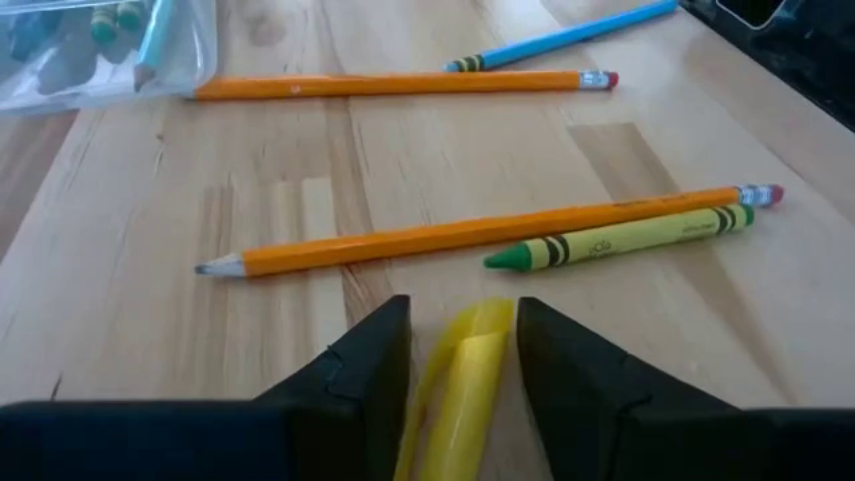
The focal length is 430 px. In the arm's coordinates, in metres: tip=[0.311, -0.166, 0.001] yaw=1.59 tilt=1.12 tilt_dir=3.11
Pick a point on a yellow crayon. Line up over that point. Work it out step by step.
Yellow crayon: pixel (460, 381)
Where the gripper would land: (470, 319)
Offset right in the image ≈ -0.004 m
Offset up in the image ≈ -0.018 m
Image right, in the arm's axes = (cos(yaw), sin(yaw)) = (cos(1.59), sin(1.59)) = (-0.019, 1.000)
Image up, in the arm's axes = (-sin(yaw), cos(yaw)) = (-1.000, -0.019)
Move = offset right × image right + offset up × image up = -0.004 × (-0.019, 1.000) + (-0.018) × (-1.000, -0.019) = (0.018, -0.004) m
New position = tip + move = (0.311, -0.166) + (0.018, -0.004) = (0.329, -0.170) m
Length of the move = √(0.018² + (-0.004)²) = 0.018 m
Lined up before the move (within 0.02 m)? 0.018 < 0.02, so yes
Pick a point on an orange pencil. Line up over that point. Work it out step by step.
Orange pencil: pixel (454, 241)
Where the gripper would land: (470, 319)
Offset right in the image ≈ -0.004 m
Offset up in the image ≈ 0.024 m
Image right, in the arm's axes = (cos(yaw), sin(yaw)) = (cos(1.59), sin(1.59)) = (-0.019, 1.000)
Image up, in the arm's axes = (-sin(yaw), cos(yaw)) = (-1.000, -0.019)
Move = offset right × image right + offset up × image up = -0.004 × (-0.019, 1.000) + 0.024 × (-1.000, -0.019) = (-0.024, -0.004) m
New position = tip + move = (0.311, -0.166) + (-0.024, -0.004) = (0.287, -0.170) m
Length of the move = √((-0.024)² + (-0.004)²) = 0.024 m
Lined up before the move (within 0.02 m)? 0.024 ≥ 0.02, so no
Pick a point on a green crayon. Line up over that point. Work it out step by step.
Green crayon: pixel (621, 239)
Where the gripper would land: (470, 319)
Offset right in the image ≈ 0.047 m
Offset up in the image ≈ 0.028 m
Image right, in the arm's axes = (cos(yaw), sin(yaw)) = (cos(1.59), sin(1.59)) = (-0.019, 1.000)
Image up, in the arm's axes = (-sin(yaw), cos(yaw)) = (-1.000, -0.019)
Move = offset right × image right + offset up × image up = 0.047 × (-0.019, 1.000) + 0.028 × (-1.000, -0.019) = (-0.029, 0.046) m
New position = tip + move = (0.311, -0.166) + (-0.029, 0.046) = (0.282, -0.120) m
Length of the move = √((-0.029)² + 0.046²) = 0.054 m
Lined up before the move (within 0.02 m)? 0.054 ≥ 0.02, so no
